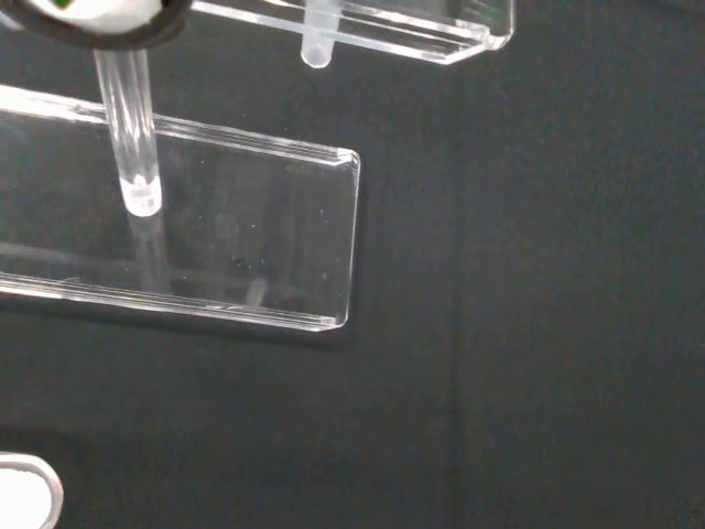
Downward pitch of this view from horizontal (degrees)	64 deg
